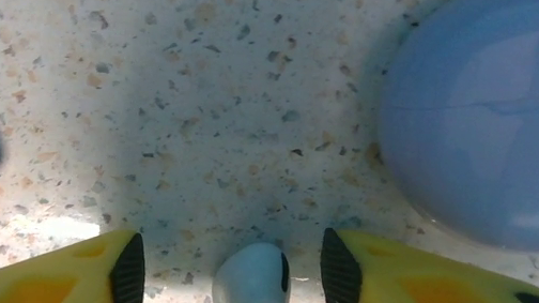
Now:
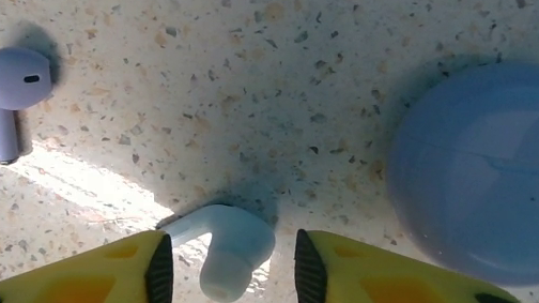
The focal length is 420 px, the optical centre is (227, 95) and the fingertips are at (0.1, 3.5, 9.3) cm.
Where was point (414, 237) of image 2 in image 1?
[438, 220]
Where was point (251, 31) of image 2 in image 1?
[187, 42]
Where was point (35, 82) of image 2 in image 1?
out of view
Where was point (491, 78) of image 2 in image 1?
[467, 13]
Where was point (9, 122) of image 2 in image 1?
out of view
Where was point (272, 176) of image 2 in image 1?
[260, 195]
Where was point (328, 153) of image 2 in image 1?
[314, 152]
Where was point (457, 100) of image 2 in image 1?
[434, 48]
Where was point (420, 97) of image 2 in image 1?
[395, 59]
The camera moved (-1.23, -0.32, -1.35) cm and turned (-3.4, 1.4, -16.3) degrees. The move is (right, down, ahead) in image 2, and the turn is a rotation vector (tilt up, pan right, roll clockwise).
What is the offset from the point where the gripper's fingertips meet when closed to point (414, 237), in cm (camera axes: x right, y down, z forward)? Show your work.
Same point in image 1: (438, 220)
Lens distortion: small
Corrected for the turn = (438, 220) rotated by (3.4, -1.4, 16.3) degrees = (383, 243)
Parallax in x = 383 - 414 = -31 px
Pixels from centre = 383 - 227 = 156 px
Depth = (focal length * move right - pixels from centre * move ahead) / parallax = (420 * (-1.23) - 156 * (-1.35)) / (-31) = (-516.6 - (-210.6)) / (-31) = -306 / (-31) = 9.9 cm
Right of the camera = (x - centre x) * depth / focal length = (414 - 227) * 9.9 / 420 = 4.4 cm
Down from the camera = (y - centre y) * depth / focal length = (237 - 95) * 9.9 / 420 = 3.3 cm
Offset = (right, down, depth) - fingertips = (4.4, 3.3, 9.9) - (0.1, 3.5, 9.3) = (4.3, -0.2, 0.6) cm
Between the fingers? maybe
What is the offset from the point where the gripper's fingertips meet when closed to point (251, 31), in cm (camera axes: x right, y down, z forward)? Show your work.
Same point in image 1: (187, 42)
Lens distortion: small
Corrected for the turn = (187, 42) rotated by (3.4, -1.4, 16.3) degrees = (197, 6)
Parallax in x = 197 - 251 = -54 px
Pixels from centre = 197 - 227 = -30 px
Depth = (focal length * move right - pixels from centre * move ahead) / parallax = (420 * (-1.23) - (-30) * (-1.35)) / (-54) = (-516.6 - 40.5) / (-54) = -557.1 / (-54) = 10.3 cm
Right of the camera = (x - centre x) * depth / focal length = (251 - 227) * 10.3 / 420 = 0.6 cm
Down from the camera = (y - centre y) * depth / focal length = (31 - 95) * 10.3 / 420 = -1.6 cm
Offset = (right, down, depth) - fingertips = (0.6, -1.6, 10.3) - (0.1, 3.5, 9.3) = (0.5, -5.1, 1.0) cm
Between the fingers? no
